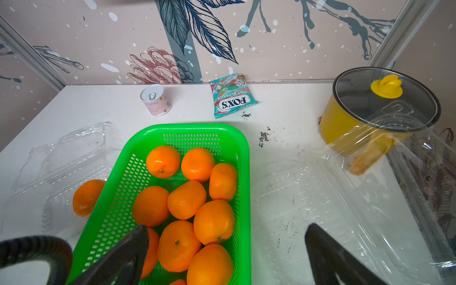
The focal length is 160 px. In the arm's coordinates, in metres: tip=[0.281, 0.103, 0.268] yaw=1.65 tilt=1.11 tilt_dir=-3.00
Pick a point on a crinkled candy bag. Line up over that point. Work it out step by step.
Crinkled candy bag: pixel (232, 99)
Going straight down, the gripper lands at: (240, 252)
Gap right in the image ≈ -0.015 m
Gap up in the image ≈ 0.372 m
Image right, in the arm's axes = (cos(yaw), sin(yaw)) = (cos(1.65), sin(1.65)) = (-0.079, 0.997)
Image up, in the arm's axes = (-sin(yaw), cos(yaw)) = (-0.997, -0.079)
Move = gap right * image right + gap up * image up = -0.015 * (-0.079, 0.997) + 0.372 * (-0.997, -0.079) = (-0.370, -0.044) m
New position = tip + move = (0.281, 0.103) + (-0.370, -0.044) = (-0.089, 0.059) m
Distance to move = sqrt((-0.370)^2 + (-0.044)^2) = 0.373 m
Lined up before moving (within 0.02 m)? 0.373 >= 0.02, so no
